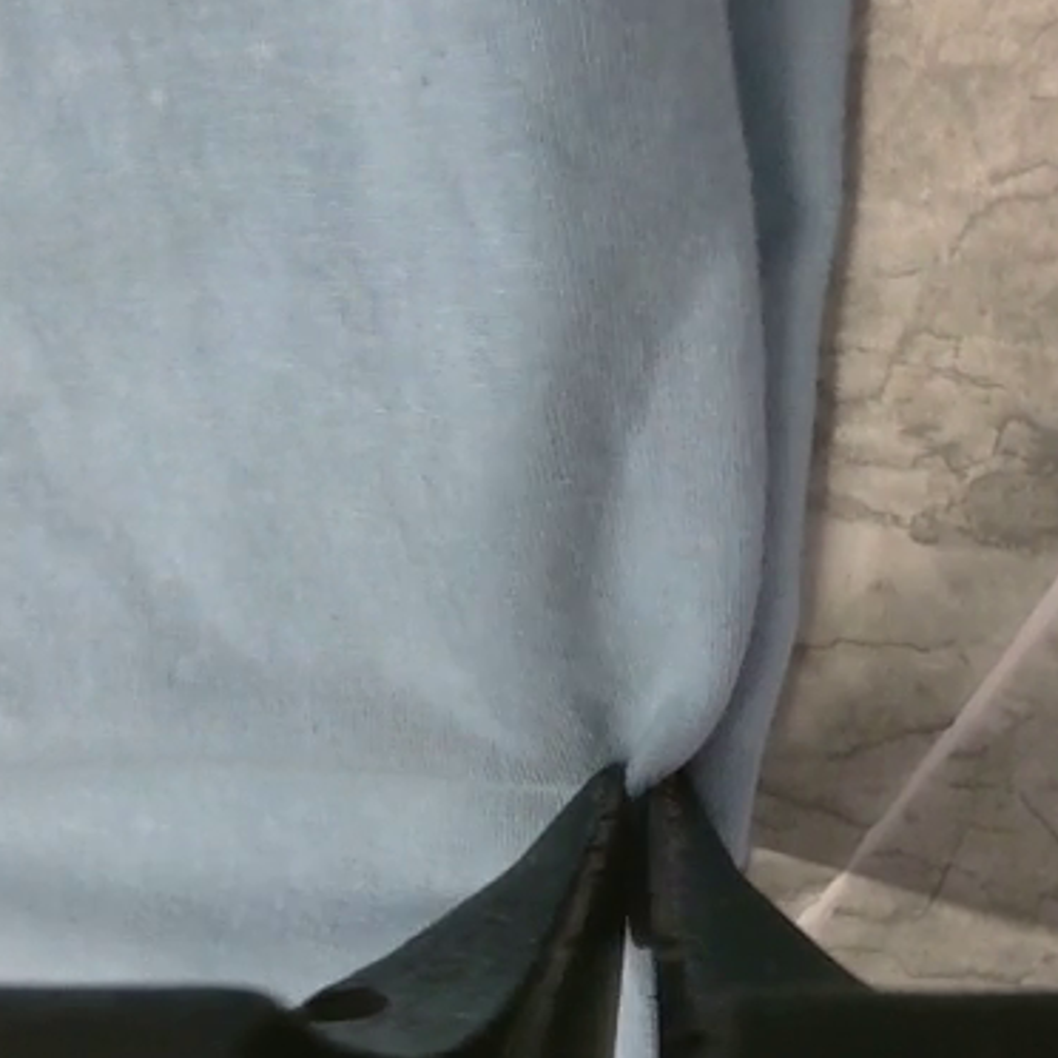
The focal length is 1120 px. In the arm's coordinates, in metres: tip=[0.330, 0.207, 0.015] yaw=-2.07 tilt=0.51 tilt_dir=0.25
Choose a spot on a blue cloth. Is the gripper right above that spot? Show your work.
Blue cloth: at (280, 388)
Where the gripper would land: (640, 798)
Offset right in the picture: about -0.046 m
Offset up in the picture: about 0.051 m
Picture right, in the arm's axes = (cos(yaw), sin(yaw)) = (cos(-2.07), sin(-2.07)) = (-0.479, -0.878)
Picture up, in the arm's axes = (-sin(yaw), cos(yaw)) = (0.878, -0.479)
Move = offset right * picture right + offset up * picture up = -0.046 * (-0.479, -0.878) + 0.051 * (0.878, -0.479) = (0.067, 0.016) m
Goal = tip + move = (0.330, 0.207) + (0.067, 0.016) = (0.397, 0.223) m
Length of the move = sqrt(0.067^2 + 0.016^2) = 0.069 m
Lined up (within 0.02 m)? 0.069 >= 0.02, so no
